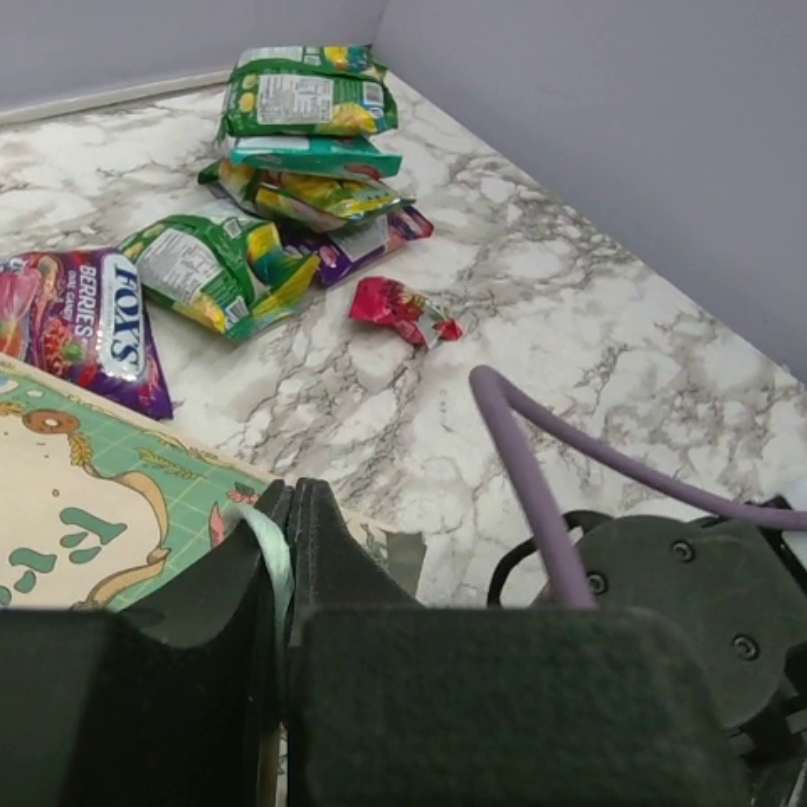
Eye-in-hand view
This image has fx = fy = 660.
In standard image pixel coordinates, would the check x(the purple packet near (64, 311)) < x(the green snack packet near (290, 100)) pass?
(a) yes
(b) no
(a)
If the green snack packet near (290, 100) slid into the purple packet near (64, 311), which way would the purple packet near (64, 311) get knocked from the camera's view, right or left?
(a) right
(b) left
(b)
